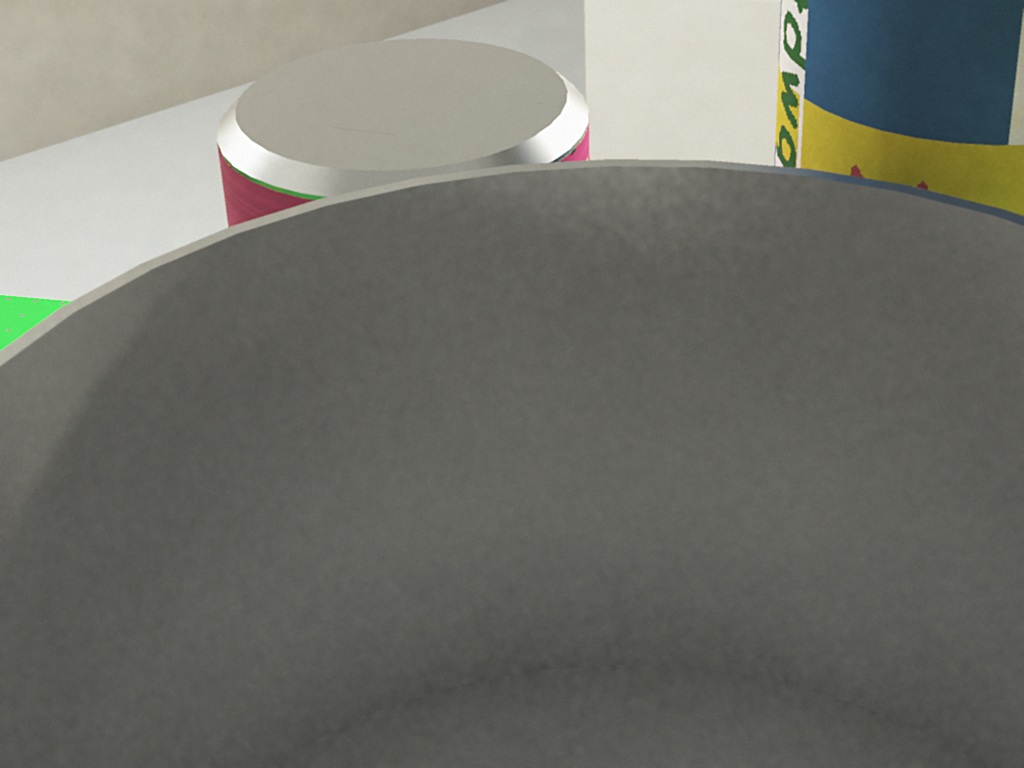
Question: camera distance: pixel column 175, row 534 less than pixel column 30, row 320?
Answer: Yes

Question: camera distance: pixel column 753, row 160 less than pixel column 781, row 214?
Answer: No

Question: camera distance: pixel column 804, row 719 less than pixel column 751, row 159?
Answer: Yes

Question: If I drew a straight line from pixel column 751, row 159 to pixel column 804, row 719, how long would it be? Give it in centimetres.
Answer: 230.0

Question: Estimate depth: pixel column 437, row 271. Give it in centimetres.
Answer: 32.9

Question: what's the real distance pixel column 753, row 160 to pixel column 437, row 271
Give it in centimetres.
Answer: 233.1

